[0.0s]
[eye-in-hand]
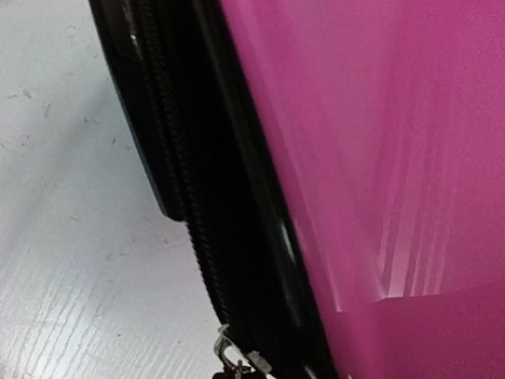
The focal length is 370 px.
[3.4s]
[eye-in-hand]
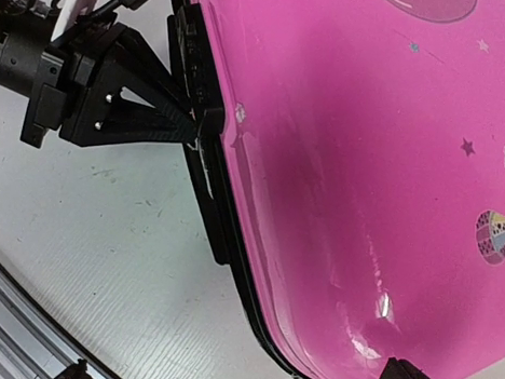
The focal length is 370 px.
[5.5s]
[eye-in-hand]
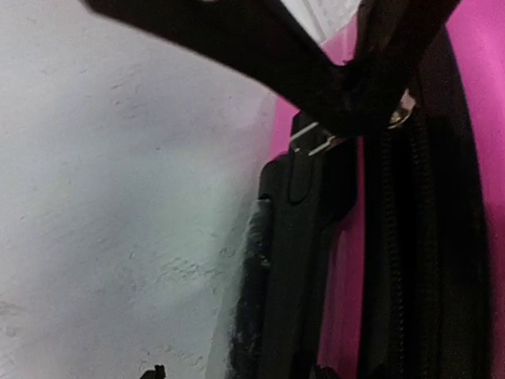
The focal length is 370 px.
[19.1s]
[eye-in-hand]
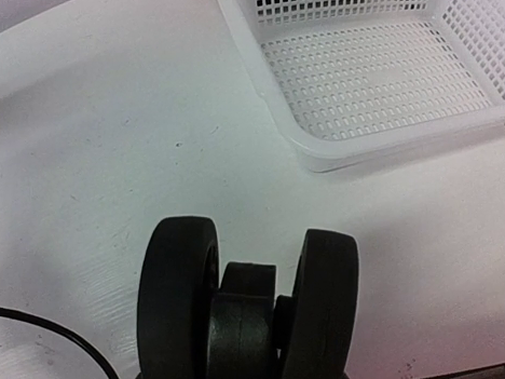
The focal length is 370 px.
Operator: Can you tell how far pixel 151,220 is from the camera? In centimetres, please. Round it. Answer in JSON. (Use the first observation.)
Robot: {"value_cm": 19}
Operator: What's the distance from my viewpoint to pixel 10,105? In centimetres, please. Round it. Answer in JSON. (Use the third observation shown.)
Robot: {"value_cm": 15}
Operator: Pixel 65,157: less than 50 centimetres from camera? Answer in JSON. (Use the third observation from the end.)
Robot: {"value": true}
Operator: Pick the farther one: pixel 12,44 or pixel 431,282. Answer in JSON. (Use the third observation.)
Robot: {"value": "pixel 12,44"}
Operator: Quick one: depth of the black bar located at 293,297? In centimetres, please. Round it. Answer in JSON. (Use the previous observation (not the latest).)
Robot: {"value_cm": 11}
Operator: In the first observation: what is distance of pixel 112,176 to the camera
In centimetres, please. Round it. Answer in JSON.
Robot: {"value_cm": 19}
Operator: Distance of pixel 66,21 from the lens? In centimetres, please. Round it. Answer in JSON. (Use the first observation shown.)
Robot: {"value_cm": 18}
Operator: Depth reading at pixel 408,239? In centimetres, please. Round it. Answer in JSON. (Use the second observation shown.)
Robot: {"value_cm": 14}
